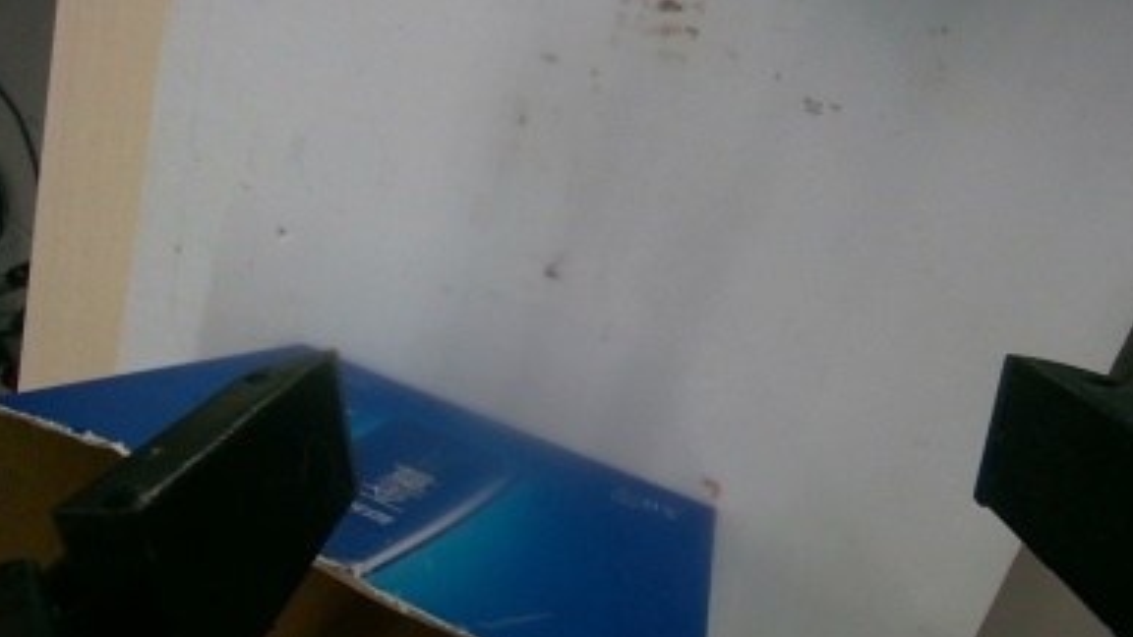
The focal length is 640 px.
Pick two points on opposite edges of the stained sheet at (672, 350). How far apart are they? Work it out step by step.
Actual span ≈ 52.3 cm
Edge pixels: (122, 350), (1113, 350)
Apparent span = 1113 − 122 = 991 px
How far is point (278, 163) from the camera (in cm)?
34.2
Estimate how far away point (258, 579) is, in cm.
7.4
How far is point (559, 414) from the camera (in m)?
0.33
